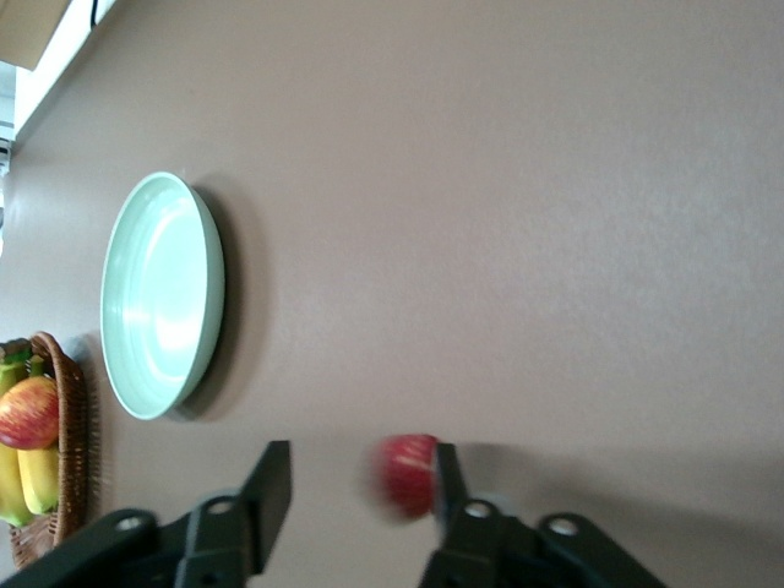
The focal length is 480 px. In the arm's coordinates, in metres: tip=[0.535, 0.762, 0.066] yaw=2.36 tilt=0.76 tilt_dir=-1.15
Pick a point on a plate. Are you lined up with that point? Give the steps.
Plate: at (162, 288)
Going straight down, the gripper lands at: (403, 458)
Error right in the picture ≈ -0.313 m
Error up in the picture ≈ 0.104 m
Picture right, in the arm's axes = (cos(yaw), sin(yaw)) = (cos(2.36), sin(2.36)) = (-0.710, 0.704)
Picture up, in the arm's axes = (-sin(yaw), cos(yaw)) = (-0.704, -0.710)
Move = error right * picture right + error up * picture up = -0.313 * (-0.710, 0.704) + 0.104 * (-0.704, -0.710) = (0.149, -0.294) m
New position = tip + move = (0.535, 0.762) + (0.149, -0.294) = (0.684, 0.468) m
Distance to move = sqrt(0.149^2 + (-0.294)^2) = 0.330 m
Lined up (within 0.02 m)? 0.330 >= 0.02, so no
